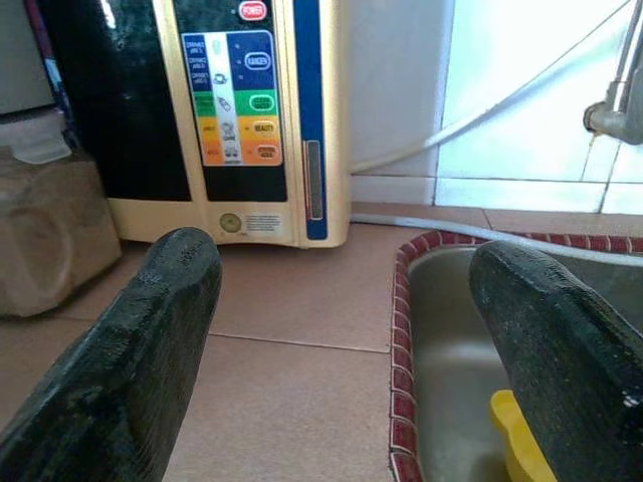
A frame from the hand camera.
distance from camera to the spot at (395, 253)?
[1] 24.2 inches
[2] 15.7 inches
2
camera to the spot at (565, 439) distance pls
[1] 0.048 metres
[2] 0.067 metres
2
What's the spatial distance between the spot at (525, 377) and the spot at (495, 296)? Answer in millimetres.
18 millimetres.
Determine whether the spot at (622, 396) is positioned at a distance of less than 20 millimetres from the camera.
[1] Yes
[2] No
2
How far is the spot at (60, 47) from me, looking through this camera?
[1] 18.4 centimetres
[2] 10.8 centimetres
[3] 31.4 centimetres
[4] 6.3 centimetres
3
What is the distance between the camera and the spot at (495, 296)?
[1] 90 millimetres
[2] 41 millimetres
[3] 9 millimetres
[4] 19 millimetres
1
